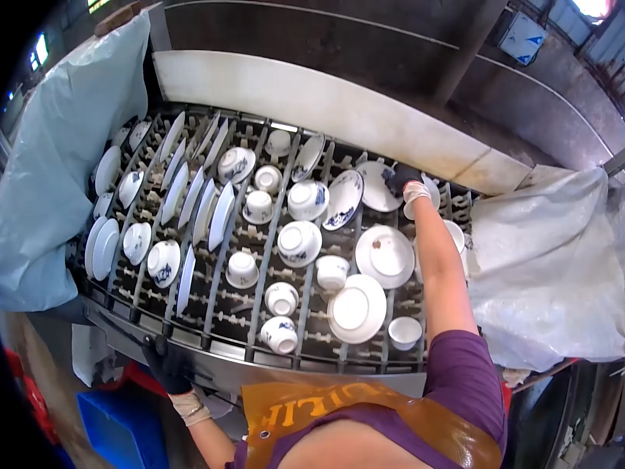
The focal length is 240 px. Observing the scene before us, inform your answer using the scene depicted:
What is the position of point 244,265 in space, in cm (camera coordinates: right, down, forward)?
(-15.0, 6.6, 50.4)

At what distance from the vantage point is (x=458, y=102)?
6.293 feet

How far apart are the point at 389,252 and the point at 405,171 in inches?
8.17

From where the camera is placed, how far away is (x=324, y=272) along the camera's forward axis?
0.515 meters

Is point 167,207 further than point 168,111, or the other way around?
point 168,111

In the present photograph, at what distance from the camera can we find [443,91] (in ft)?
6.372

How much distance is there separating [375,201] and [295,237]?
22.3cm

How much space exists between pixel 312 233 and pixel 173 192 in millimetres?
324

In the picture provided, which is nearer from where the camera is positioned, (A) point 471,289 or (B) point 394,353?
(A) point 471,289

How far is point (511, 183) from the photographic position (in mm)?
567

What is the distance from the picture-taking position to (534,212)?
20.38 inches

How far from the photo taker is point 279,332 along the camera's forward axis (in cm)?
44.9

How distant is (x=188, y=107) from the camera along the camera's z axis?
650mm

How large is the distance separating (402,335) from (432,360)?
294 mm

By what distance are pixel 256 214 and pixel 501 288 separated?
70.0 cm

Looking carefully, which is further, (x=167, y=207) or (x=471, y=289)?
(x=471, y=289)

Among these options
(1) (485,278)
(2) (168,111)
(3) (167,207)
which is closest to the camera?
(3) (167,207)

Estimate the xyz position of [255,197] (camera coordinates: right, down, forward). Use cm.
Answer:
(-13.7, -8.7, 56.2)

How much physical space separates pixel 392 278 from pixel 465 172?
1.323ft

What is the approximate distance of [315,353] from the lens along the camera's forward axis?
0.806 meters

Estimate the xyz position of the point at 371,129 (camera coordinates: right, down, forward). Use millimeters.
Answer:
(146, -275, 568)

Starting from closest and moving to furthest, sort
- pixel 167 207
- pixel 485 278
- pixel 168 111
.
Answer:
pixel 167 207, pixel 485 278, pixel 168 111

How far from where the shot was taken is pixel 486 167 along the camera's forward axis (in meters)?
0.552
